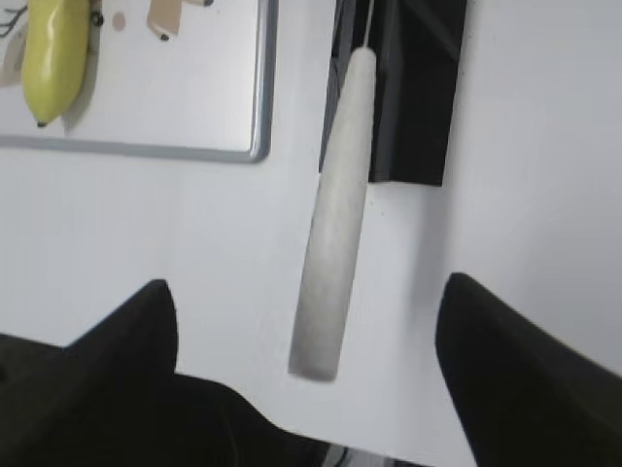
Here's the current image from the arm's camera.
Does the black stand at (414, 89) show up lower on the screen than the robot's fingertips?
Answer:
No
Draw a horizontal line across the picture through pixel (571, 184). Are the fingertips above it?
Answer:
No
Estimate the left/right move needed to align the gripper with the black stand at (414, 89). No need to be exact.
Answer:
Right: 0.07 metres
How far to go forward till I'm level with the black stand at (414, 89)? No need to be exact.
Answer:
0.19 metres
